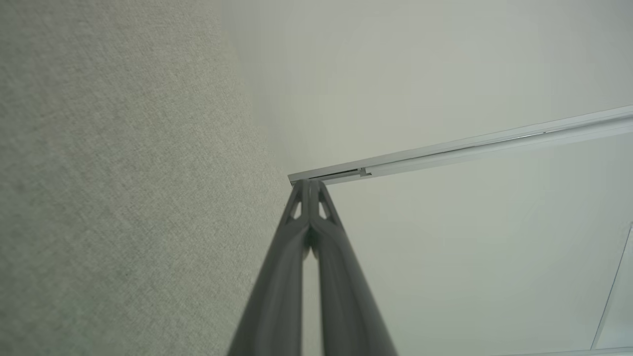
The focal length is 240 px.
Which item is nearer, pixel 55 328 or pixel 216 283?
pixel 55 328

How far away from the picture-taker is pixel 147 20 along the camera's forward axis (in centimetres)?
19.2

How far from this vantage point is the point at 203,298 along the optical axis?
18.5 cm

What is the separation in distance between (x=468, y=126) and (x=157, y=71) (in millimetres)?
709

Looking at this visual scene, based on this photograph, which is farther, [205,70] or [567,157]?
[567,157]

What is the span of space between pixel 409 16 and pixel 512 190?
0.57m

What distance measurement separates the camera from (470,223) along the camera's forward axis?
76.2 centimetres

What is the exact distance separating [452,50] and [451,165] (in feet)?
1.03

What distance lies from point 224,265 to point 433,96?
2.046ft

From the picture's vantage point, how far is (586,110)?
58.3cm

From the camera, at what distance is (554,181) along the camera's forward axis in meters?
0.66

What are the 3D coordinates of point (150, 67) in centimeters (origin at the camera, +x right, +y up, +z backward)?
(-12.9, 7.8, -18.4)

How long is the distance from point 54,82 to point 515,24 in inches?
30.04

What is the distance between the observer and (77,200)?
120 millimetres

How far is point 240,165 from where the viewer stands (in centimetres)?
28.0

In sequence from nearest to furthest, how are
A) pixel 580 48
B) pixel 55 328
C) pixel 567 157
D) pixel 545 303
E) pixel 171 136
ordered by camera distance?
pixel 55 328, pixel 171 136, pixel 580 48, pixel 567 157, pixel 545 303

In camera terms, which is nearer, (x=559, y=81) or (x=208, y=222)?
(x=208, y=222)

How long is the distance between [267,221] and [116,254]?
0.617ft

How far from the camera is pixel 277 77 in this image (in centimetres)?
65.0

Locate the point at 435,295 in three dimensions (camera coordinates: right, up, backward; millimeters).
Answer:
(422, -454, -842)

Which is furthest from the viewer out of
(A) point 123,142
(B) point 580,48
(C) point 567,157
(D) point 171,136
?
(C) point 567,157

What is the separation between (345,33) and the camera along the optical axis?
580mm

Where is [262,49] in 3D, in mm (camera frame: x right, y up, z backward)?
(-138, 306, -621)
